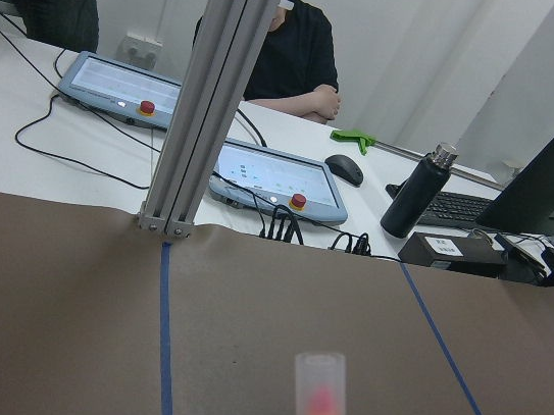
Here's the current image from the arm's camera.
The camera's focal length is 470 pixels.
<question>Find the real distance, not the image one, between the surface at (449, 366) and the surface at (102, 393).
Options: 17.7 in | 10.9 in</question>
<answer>17.7 in</answer>
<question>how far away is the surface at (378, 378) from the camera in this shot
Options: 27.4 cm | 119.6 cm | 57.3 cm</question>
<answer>57.3 cm</answer>
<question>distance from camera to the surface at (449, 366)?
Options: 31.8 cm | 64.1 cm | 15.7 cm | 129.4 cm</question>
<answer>64.1 cm</answer>
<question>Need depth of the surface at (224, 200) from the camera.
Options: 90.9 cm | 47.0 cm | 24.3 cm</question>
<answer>90.9 cm</answer>
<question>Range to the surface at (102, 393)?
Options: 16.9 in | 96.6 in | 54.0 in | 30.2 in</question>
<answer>16.9 in</answer>
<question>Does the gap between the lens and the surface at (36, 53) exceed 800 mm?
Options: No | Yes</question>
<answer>Yes</answer>
